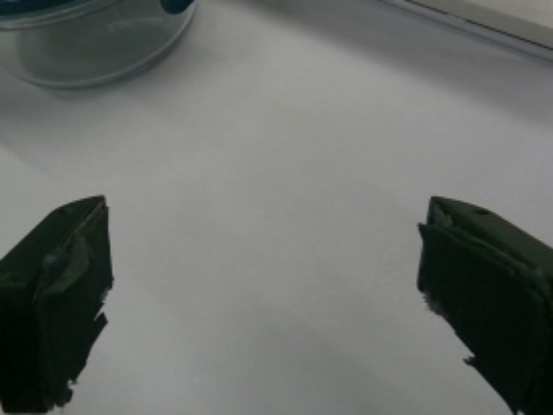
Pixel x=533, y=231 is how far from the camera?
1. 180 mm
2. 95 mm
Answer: 1
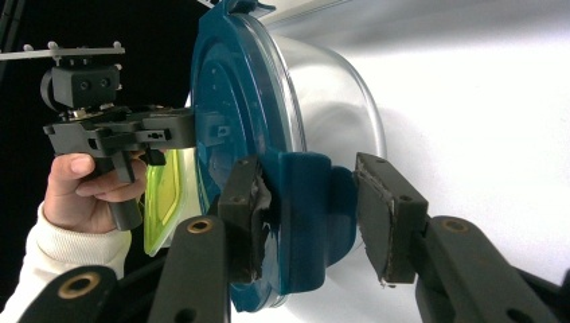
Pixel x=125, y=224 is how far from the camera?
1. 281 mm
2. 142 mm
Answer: 1
